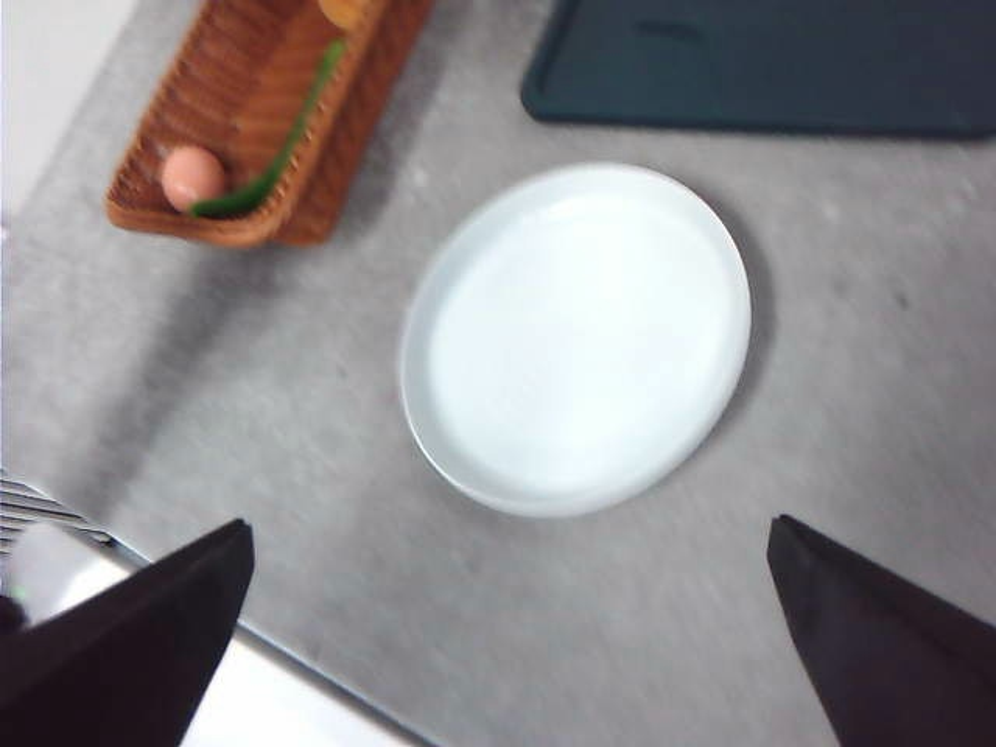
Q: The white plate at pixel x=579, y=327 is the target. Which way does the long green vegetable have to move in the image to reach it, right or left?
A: right
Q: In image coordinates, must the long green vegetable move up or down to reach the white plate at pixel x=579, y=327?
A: down
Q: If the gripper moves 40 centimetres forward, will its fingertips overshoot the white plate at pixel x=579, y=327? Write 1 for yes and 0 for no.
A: 1
